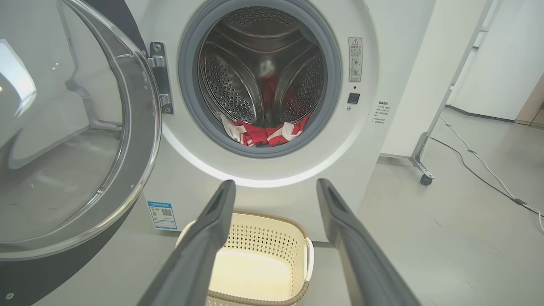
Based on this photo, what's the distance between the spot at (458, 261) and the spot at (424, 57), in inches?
about 30.2 in

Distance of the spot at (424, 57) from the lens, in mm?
about 843 mm

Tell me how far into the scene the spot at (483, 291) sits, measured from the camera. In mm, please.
about 541 mm

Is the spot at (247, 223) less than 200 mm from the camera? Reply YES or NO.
NO

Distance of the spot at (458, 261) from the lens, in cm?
about 62.6 cm

